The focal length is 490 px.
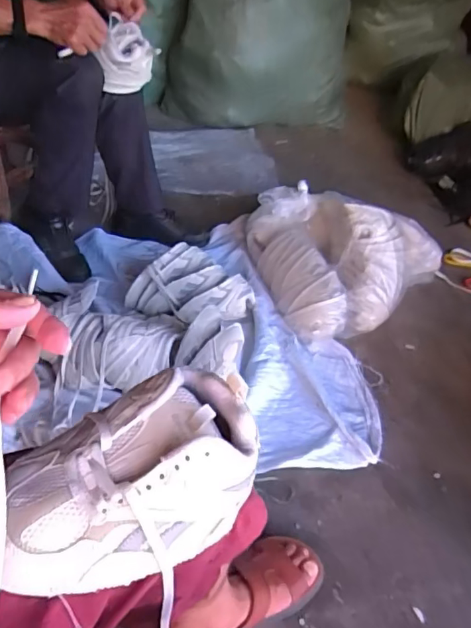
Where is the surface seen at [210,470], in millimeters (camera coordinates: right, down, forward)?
(-19, 111, 363)

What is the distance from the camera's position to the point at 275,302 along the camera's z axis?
118.2 centimetres

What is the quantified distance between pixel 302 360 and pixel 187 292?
291 mm

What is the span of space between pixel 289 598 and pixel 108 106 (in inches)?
36.29

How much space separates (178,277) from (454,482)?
26.27 inches

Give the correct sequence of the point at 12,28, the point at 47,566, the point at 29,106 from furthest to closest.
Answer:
the point at 29,106 > the point at 12,28 > the point at 47,566

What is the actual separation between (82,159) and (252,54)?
0.78 meters

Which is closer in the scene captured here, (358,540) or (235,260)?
(358,540)

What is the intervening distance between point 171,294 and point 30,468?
0.73 m

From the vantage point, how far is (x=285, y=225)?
123.7 cm

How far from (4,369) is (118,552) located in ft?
0.58

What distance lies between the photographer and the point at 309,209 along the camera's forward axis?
47.88 inches

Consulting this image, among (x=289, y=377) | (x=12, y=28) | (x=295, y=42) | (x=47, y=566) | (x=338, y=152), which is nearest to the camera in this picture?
(x=47, y=566)

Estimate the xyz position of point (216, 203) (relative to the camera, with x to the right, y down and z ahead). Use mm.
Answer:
(-59, -342, 1491)

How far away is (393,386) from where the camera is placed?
111.1 centimetres

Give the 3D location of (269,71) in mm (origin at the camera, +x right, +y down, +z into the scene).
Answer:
(110, -791, 1560)

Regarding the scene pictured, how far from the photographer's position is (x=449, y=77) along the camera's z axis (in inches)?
65.12

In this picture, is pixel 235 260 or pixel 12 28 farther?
pixel 235 260

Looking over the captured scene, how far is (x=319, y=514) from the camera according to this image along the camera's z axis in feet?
2.98

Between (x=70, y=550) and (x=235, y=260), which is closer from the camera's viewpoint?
(x=70, y=550)

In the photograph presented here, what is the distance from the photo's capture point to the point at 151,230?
1292 millimetres

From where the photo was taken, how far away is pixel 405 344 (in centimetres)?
119.1

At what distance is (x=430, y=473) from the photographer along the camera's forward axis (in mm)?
986
